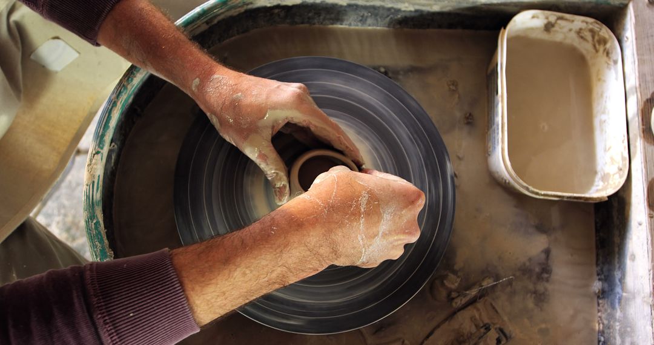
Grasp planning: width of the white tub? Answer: around 14.2cm
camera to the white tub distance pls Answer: around 59.4cm
